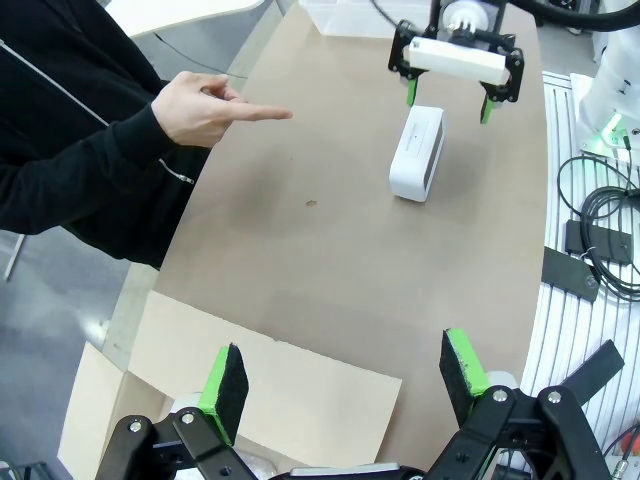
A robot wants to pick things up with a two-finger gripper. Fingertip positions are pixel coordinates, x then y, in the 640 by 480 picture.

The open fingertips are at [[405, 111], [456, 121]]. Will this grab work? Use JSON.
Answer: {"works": false, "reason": "off_balance"}

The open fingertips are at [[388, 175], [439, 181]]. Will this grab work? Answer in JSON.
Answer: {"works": false, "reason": "off_balance"}

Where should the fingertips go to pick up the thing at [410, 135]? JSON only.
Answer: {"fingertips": [[394, 145], [442, 162]]}

